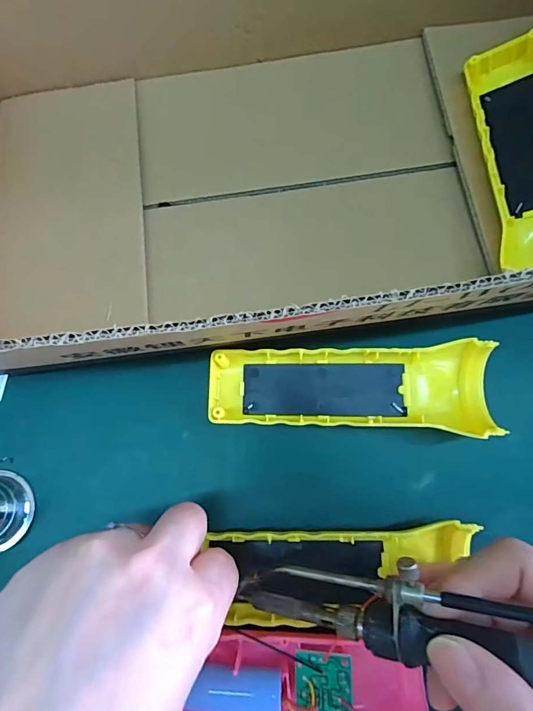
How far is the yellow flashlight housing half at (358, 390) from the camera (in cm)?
22.8
